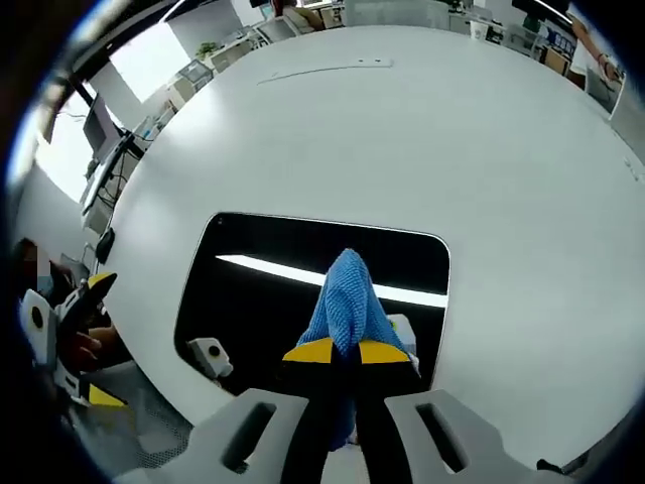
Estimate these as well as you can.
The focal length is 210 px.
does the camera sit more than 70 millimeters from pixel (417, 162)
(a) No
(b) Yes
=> b
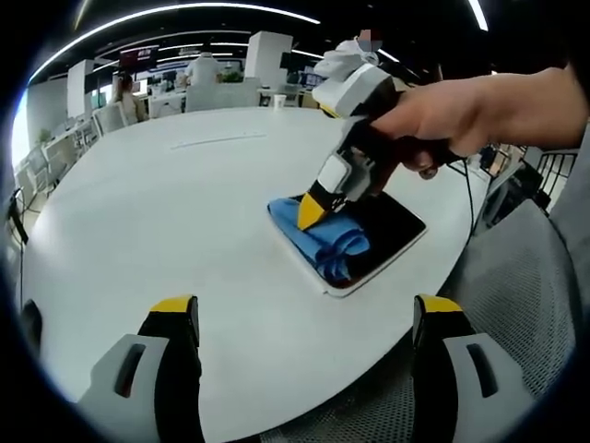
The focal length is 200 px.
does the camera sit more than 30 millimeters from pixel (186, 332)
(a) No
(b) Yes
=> b
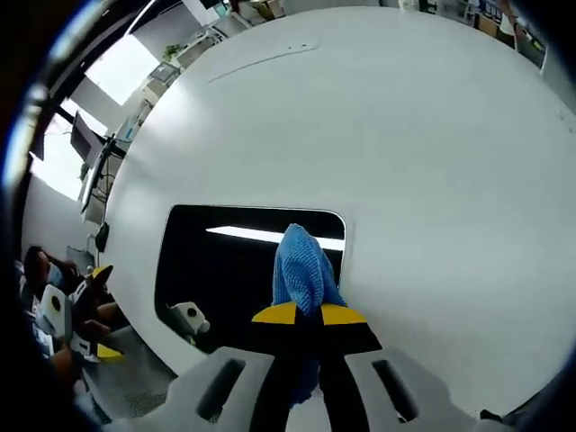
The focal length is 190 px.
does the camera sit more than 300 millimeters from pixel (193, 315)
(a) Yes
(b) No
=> b
